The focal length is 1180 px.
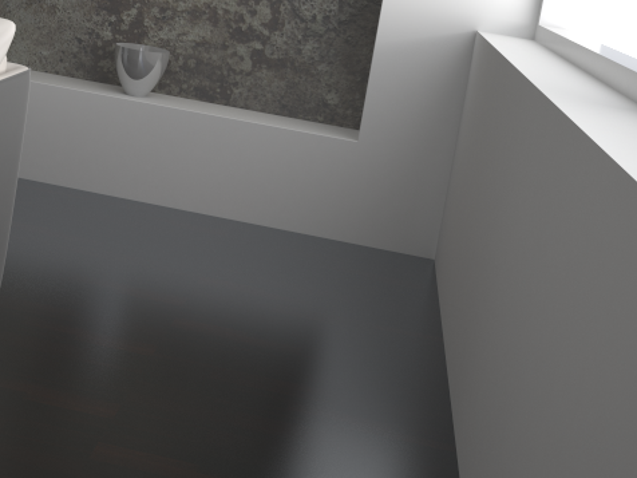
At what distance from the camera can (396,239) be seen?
452cm

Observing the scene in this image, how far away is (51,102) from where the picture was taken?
14.7 feet

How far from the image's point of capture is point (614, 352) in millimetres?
1439

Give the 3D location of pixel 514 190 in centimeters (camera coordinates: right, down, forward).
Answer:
(41, -11, 255)

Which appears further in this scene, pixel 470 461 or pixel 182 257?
pixel 182 257

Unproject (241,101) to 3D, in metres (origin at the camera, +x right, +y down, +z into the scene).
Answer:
(-0.31, -0.55, 4.72)

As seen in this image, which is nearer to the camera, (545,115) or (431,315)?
(545,115)

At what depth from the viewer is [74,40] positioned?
4705mm

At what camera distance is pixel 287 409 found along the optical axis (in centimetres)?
288

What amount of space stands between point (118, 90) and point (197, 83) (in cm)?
32

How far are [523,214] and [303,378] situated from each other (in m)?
0.95

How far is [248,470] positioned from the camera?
8.30 feet

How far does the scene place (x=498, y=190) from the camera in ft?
9.32

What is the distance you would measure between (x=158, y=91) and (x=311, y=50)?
25.4 inches

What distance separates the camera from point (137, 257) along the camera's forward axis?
151 inches

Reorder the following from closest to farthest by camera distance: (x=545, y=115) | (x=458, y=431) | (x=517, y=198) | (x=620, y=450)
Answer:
(x=620, y=450), (x=545, y=115), (x=517, y=198), (x=458, y=431)

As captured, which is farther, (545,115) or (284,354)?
(284,354)

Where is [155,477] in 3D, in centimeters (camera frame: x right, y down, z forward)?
(-32, 47, 242)

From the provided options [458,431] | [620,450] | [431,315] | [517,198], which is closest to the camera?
[620,450]

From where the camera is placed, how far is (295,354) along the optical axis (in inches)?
128

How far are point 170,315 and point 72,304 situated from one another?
28 centimetres

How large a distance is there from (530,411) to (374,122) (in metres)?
2.57

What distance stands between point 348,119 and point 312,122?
14 cm
